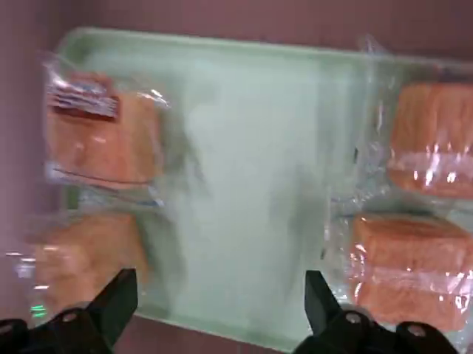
Input: Which horizontal and vertical shift centers the end effector on the tray seen at [244, 185] in millimetres? Roughly is fine. Number only. Positive means left and up.
Output: (-12, 34)
Input: Tell me the distance from the viewpoint to the tray seen at [244, 185]. I need it in millimetres. Roughly is fine. Number only.
Output: 251
